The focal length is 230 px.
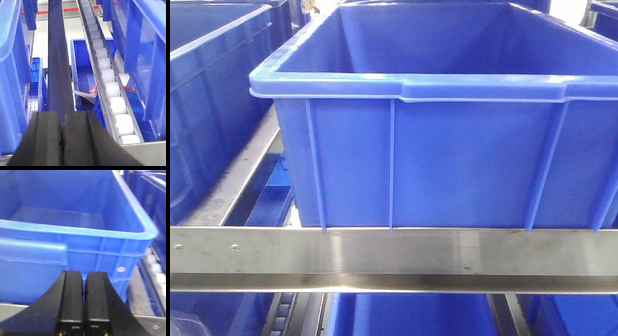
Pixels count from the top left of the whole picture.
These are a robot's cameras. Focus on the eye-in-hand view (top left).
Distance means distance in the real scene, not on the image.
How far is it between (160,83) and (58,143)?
0.212 m

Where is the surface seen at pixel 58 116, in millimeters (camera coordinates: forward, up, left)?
(108, -15, 11)

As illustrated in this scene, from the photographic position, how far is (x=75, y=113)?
10.8 centimetres

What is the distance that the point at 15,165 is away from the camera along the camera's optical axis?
7.6 cm

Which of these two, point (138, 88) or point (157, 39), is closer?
point (157, 39)

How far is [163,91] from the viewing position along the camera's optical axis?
277 millimetres

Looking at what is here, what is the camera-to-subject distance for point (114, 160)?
78 mm

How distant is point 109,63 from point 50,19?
0.217m

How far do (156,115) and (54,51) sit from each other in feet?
0.786

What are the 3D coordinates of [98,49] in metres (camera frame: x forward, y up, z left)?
(0.504, 0.072, -0.034)

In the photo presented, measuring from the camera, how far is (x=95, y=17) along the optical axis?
61.7 cm

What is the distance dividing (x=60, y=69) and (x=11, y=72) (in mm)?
179

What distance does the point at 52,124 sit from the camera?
0.099 metres

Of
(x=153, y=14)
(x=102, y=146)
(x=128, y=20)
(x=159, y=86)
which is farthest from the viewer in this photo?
(x=128, y=20)

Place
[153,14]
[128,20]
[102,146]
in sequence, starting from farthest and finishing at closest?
[128,20] → [153,14] → [102,146]

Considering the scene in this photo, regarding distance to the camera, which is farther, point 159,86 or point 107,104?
point 107,104

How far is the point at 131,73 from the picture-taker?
1.379ft

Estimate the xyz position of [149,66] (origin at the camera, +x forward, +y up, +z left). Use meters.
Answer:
(0.318, 0.022, -0.086)

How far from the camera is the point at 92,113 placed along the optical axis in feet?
0.363

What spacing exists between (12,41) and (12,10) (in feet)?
0.172

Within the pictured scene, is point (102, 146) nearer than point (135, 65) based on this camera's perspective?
Yes

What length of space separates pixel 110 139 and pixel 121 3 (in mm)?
373

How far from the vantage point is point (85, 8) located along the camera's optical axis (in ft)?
2.166
